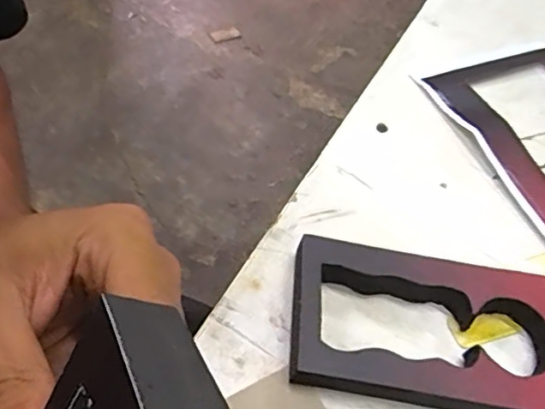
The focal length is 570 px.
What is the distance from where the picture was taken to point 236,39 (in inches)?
61.46

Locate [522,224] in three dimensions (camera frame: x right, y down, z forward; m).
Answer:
(0.166, 0.011, 0.405)

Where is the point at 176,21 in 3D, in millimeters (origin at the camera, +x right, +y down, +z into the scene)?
(-289, -541, 1608)

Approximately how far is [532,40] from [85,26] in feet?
4.542

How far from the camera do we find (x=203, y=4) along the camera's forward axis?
1.704 meters

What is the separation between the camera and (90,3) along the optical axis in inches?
64.64

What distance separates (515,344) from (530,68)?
0.830ft

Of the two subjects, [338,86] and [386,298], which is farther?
[338,86]

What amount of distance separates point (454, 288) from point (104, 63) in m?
1.347

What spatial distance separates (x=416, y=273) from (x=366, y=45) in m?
1.337

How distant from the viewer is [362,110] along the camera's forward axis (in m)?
0.452

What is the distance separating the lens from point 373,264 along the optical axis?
0.345 m

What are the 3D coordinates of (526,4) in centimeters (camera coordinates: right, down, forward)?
(23.8, -19.2, 54.7)

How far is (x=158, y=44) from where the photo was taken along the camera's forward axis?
5.099 ft

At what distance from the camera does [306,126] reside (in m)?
1.390

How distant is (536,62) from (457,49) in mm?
66

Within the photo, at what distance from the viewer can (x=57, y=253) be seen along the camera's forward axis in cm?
18.7

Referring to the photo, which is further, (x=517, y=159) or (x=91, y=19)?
(x=91, y=19)

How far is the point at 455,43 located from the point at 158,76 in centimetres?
106.5

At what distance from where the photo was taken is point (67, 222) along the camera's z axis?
0.190 metres

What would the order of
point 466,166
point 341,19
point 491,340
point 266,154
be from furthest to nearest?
point 341,19 > point 266,154 > point 466,166 > point 491,340

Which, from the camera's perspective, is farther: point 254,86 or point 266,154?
point 254,86

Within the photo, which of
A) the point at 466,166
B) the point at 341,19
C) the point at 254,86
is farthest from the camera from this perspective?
the point at 341,19
